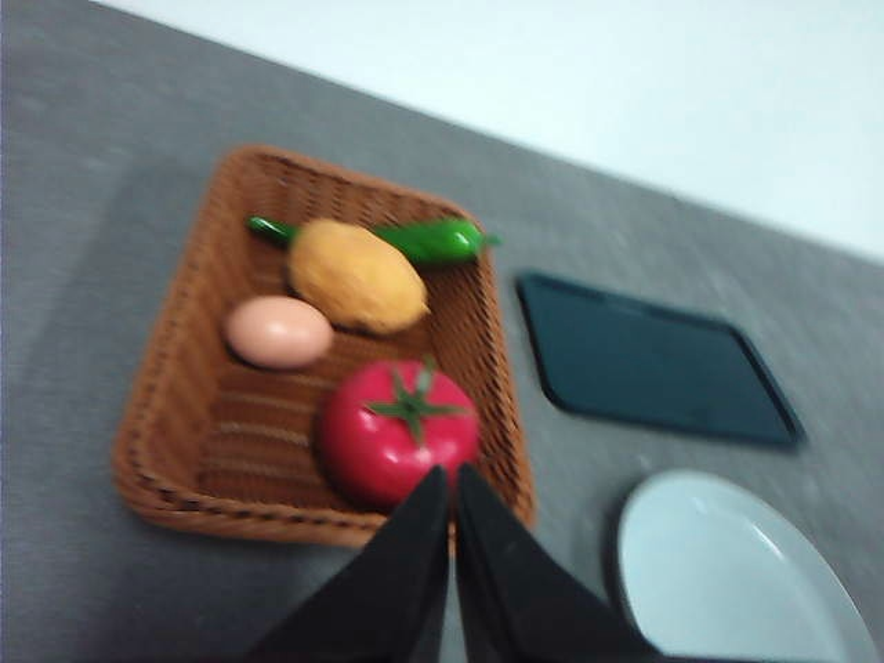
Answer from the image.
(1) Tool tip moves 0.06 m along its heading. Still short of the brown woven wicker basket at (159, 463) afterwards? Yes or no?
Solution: Yes
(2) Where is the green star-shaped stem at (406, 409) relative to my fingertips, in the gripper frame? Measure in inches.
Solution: 0.9 in to the left, 2.9 in down, 6.8 in forward
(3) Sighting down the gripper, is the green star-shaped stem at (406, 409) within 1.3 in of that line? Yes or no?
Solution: No
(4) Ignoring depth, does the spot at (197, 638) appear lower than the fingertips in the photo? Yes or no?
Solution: Yes
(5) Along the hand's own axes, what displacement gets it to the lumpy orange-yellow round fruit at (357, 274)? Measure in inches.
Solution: 2.4 in to the left, 1.2 in down, 10.7 in forward
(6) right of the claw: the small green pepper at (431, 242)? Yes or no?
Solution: No
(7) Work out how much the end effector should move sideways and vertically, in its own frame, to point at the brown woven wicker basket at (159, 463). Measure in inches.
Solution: 5.0 in to the left, 3.0 in down
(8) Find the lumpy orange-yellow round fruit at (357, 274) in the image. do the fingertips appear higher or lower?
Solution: Lower
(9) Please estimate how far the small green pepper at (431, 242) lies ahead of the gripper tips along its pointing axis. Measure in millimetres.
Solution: Roughly 337 mm
